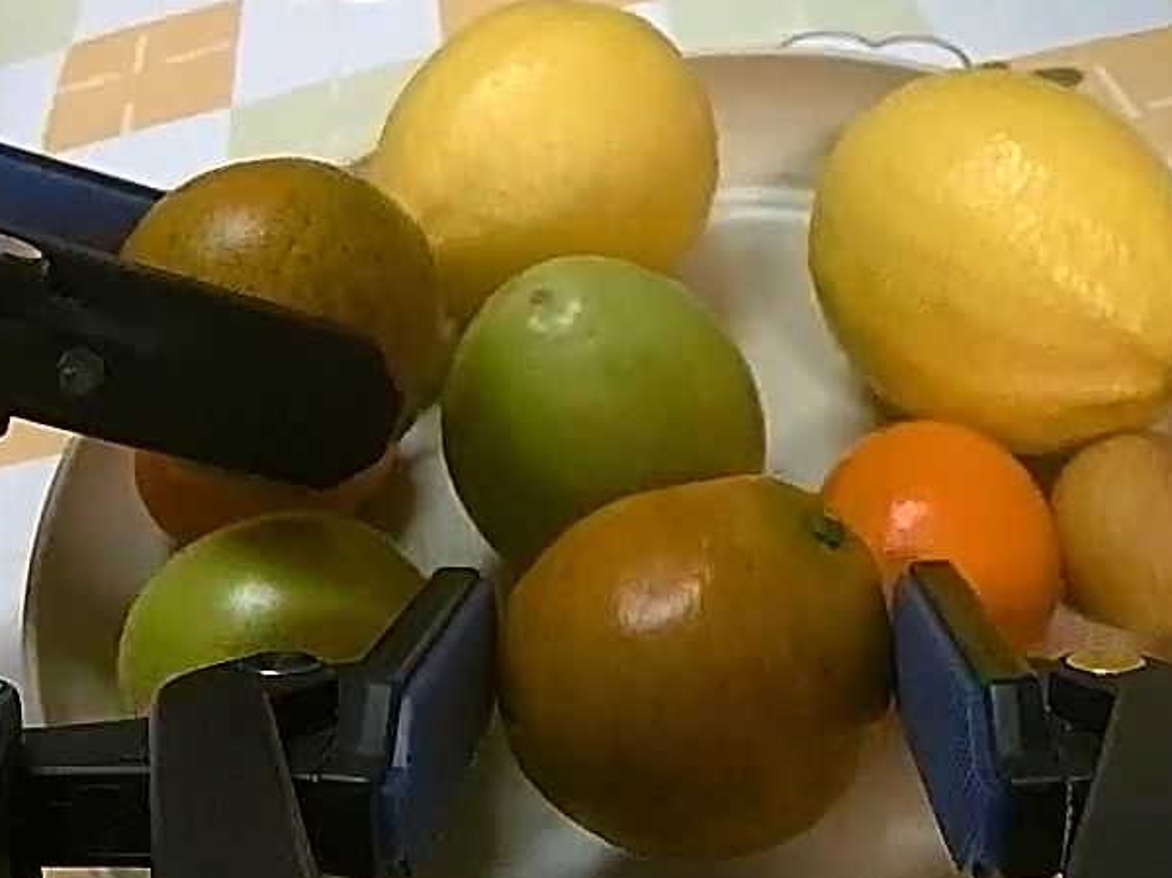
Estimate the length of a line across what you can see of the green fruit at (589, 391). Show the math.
Physical size ≈ 4.2 cm
Endpoints: (442, 452), (728, 335)
Size in pixels = √((728 - 442)² + (452 - 335)²) = 309 px
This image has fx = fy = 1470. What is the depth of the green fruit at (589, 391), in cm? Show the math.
Distance from the camera = focal length · physical size / size in pixels = 1470 · 4.2 / 309 = 20.0 cm
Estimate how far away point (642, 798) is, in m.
0.131
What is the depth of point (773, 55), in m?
0.279
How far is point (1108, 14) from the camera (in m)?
0.322
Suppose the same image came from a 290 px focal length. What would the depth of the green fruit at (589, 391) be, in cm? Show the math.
Distance from the camera = focal length · physical size / size in pixels = 290 · 4.2 / 309 = 3.9 cm
